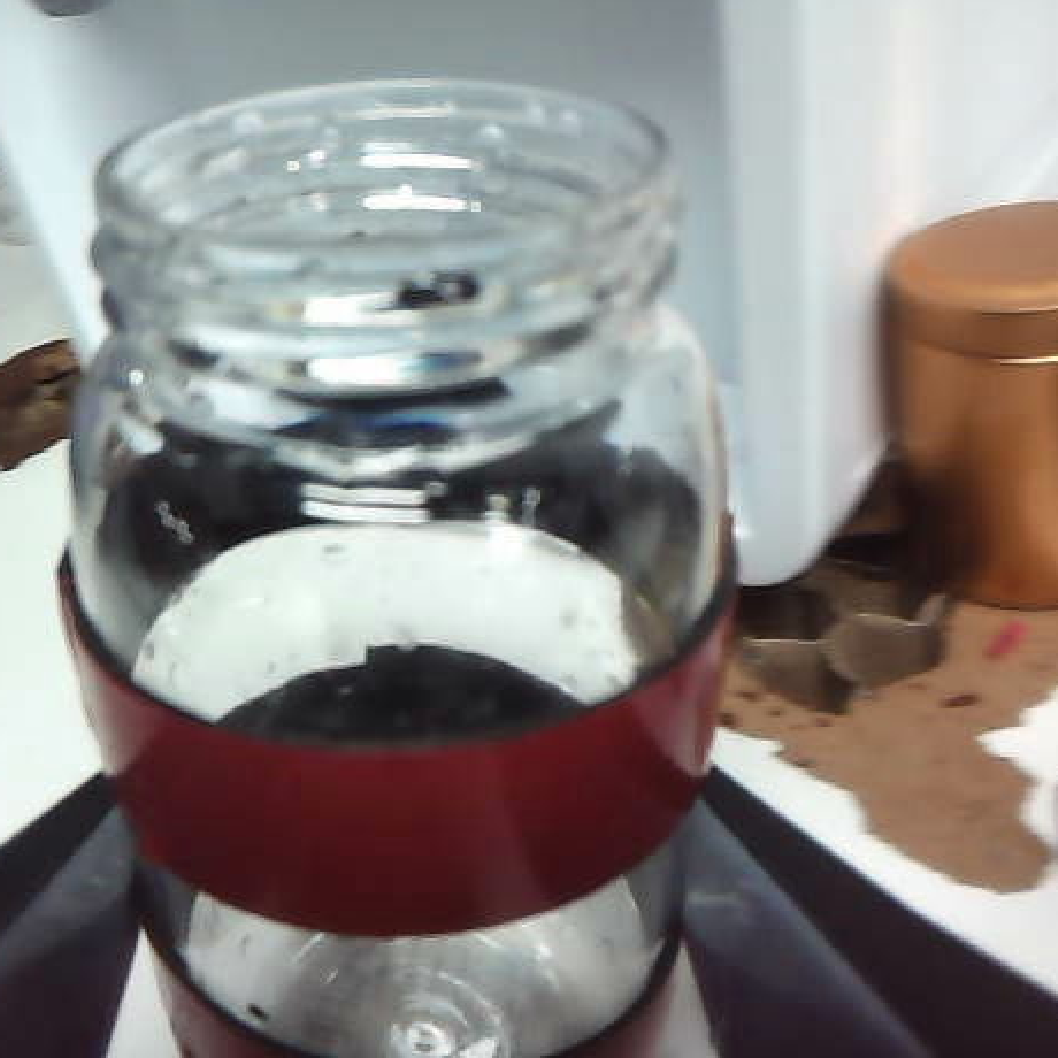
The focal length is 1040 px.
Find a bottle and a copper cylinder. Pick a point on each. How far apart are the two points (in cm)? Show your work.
Bottle: at (399, 580), depth ≈ 7.3 cm
Copper cylinder: at (1001, 288), depth ≈ 18.0 cm
Offset in the image plane ≈ 11.2 cm
Depth offset = 18.0 - 7.3 = 10.7 cm
Total distance = sqrt(offset in the image plane^2 + depth offset^2) = sqrt(11.2^2 + 10.7^2) = 15.5 cm
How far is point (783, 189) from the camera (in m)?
0.166
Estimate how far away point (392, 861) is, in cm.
7.3
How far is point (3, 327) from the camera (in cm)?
46.6
